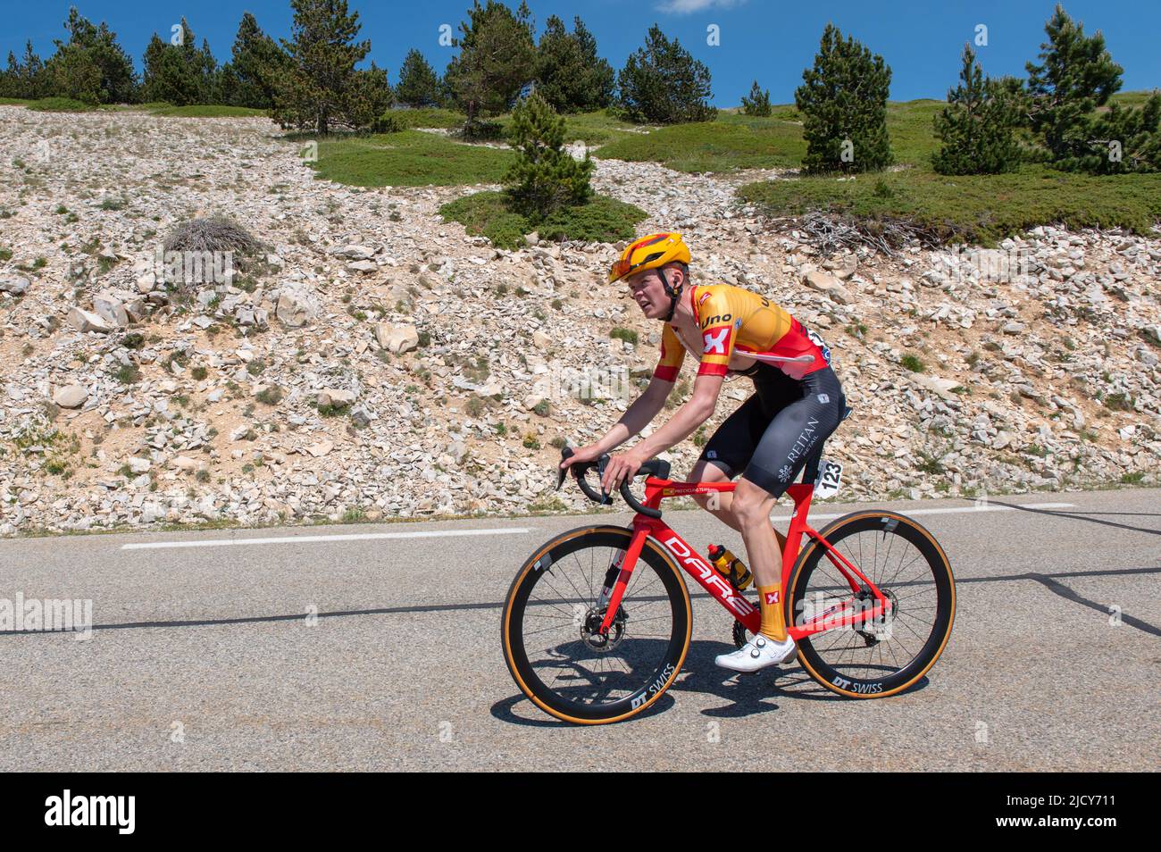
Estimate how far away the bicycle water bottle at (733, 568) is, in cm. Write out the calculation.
Edges: (708, 546), (750, 585)
Physical size ≈ 28.0 cm
Size in the image = √((750 − 708)² + (585 − 546)²) = 57 px
Focal length ≈ 820 px
Distance from the camera = focal length × physical size / size in the image = 820 × 28.0 / 57 = 402.8 cm
